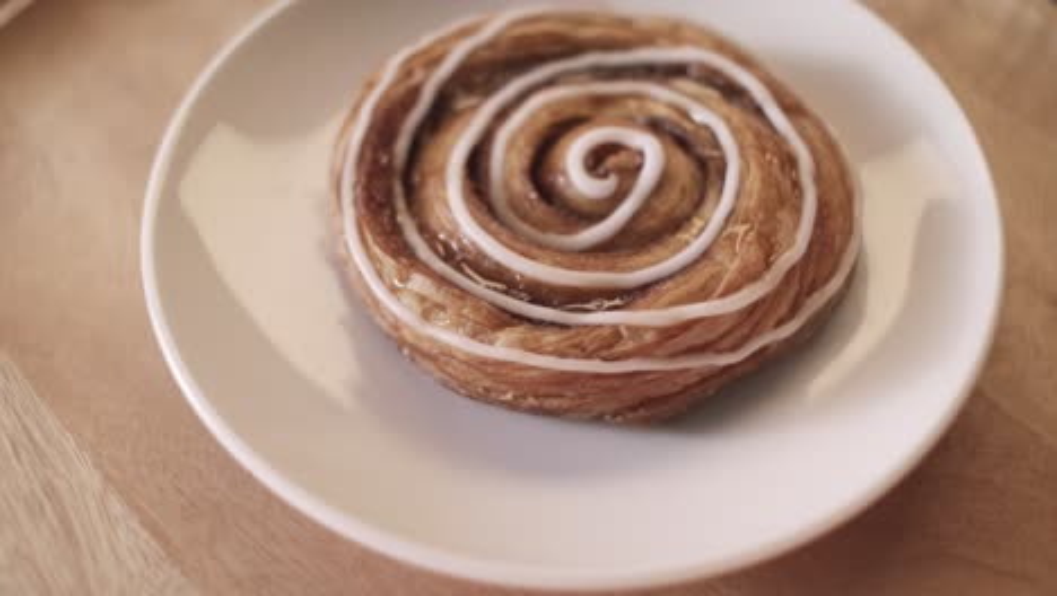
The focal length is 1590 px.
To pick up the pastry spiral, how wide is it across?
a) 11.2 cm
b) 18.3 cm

a

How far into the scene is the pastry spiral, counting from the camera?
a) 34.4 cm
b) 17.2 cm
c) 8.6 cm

a

